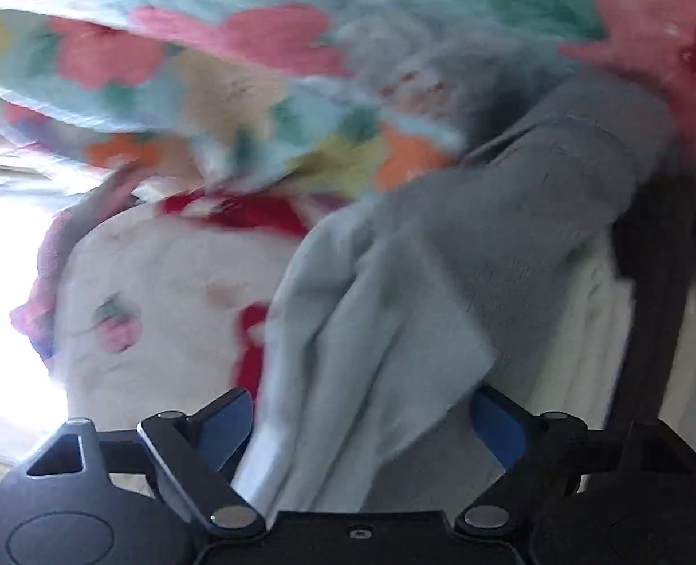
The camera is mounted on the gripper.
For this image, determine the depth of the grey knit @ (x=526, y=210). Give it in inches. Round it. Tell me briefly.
The camera is separated from the grey knit @ (x=526, y=210) by 5 inches.
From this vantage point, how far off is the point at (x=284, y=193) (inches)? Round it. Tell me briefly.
From the viewpoint of this photo, the point at (x=284, y=193) is 22 inches away.
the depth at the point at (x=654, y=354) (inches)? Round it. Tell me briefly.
Seen from the camera, the point at (x=654, y=354) lies at a depth of 6 inches.
